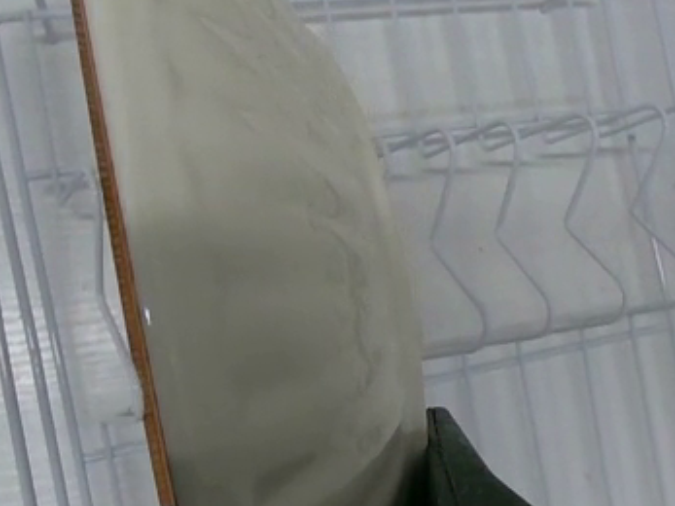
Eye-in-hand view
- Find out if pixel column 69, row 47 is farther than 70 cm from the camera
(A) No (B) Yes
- A
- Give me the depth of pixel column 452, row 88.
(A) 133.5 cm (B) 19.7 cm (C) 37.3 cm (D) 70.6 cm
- C
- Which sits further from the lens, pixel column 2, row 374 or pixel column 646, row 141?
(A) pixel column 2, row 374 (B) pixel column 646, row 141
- B
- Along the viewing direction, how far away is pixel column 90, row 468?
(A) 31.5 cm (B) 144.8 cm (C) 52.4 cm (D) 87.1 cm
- A
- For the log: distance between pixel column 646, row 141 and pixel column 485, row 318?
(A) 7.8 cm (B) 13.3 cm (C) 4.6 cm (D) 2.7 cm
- B
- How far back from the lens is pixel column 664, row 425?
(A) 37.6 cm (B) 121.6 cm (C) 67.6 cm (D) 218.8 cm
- A
